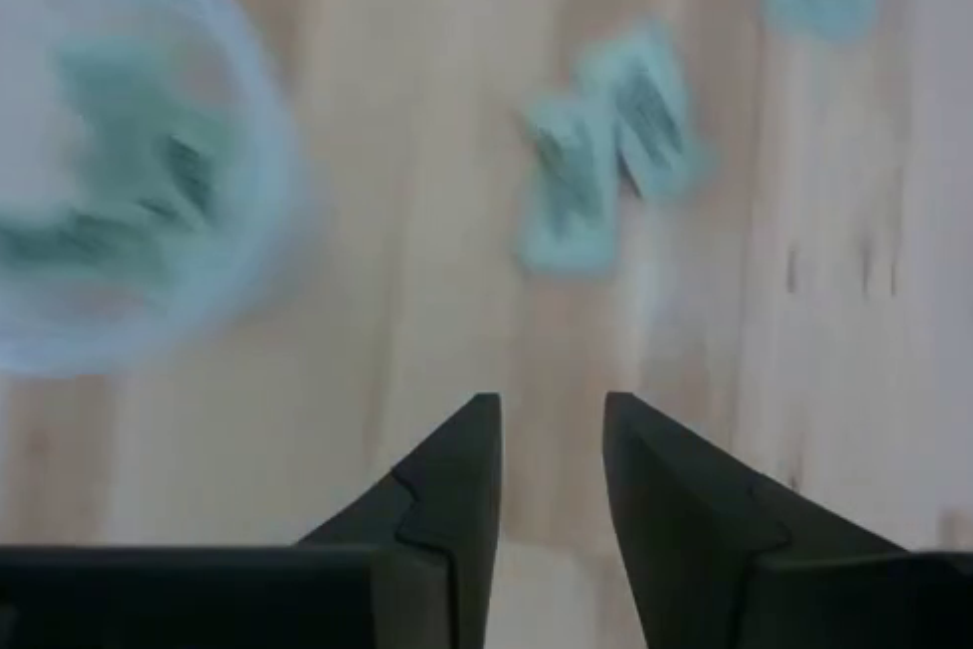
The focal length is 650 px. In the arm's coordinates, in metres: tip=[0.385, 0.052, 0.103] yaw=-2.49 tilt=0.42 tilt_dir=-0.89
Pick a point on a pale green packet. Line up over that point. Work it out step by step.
Pale green packet: pixel (629, 70)
Spot straight below the gripper: (524, 379)
Gap right in the image ≈ 0.037 m
Gap up in the image ≈ 0.110 m
Image right, in the arm's axes = (cos(yaw), sin(yaw)) = (cos(-2.49), sin(-2.49)) = (-0.795, -0.606)
Image up, in the arm's axes = (-sin(yaw), cos(yaw)) = (0.606, -0.795)
Move = gap right * image right + gap up * image up = 0.037 * (-0.795, -0.606) + 0.110 * (0.606, -0.795) = (0.037, -0.110) m
Goal = tip + move = (0.385, 0.052) + (0.037, -0.110) = (0.422, -0.058) m
Length of the move = sqrt(0.037^2 + (-0.110)^2) = 0.116 m
Lined up before moving (within 0.02 m)? 0.116 >= 0.02, so no
